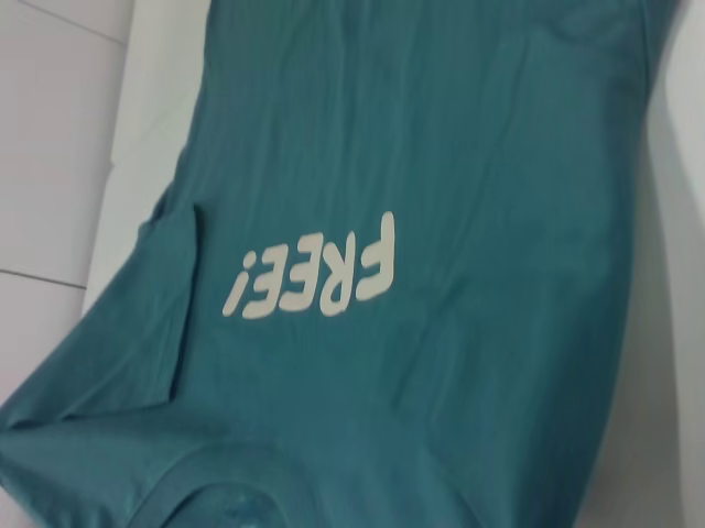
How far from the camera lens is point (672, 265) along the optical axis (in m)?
0.241

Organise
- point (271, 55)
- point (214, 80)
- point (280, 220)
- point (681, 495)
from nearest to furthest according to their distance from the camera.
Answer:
point (681, 495), point (280, 220), point (271, 55), point (214, 80)

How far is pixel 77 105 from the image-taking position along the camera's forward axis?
1.016 metres

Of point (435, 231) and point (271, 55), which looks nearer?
point (435, 231)

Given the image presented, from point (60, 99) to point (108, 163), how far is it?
0.368ft

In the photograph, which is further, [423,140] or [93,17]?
[93,17]

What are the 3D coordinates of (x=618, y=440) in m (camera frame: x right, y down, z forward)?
(0.094, 0.063, 0.245)

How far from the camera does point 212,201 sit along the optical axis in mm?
601

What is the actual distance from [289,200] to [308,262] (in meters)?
0.067

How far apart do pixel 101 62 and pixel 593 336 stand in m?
0.998

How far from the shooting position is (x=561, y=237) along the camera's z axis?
0.275 metres

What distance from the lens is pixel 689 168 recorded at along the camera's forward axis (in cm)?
24.3

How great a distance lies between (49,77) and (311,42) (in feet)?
2.118

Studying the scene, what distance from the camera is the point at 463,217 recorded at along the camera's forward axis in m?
0.330

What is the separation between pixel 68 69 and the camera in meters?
1.016

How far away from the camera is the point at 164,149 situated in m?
0.797

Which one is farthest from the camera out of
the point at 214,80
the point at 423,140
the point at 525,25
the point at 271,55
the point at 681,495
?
the point at 214,80

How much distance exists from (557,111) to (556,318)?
0.308 ft

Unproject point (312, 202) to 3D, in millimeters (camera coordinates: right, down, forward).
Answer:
(-32, -44, 457)

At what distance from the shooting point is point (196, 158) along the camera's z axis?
66.8 cm

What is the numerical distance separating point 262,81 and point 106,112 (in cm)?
56.3

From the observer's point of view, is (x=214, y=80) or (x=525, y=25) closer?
(x=525, y=25)

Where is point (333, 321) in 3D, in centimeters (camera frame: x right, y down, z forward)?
(-1.5, 3.3, 39.6)
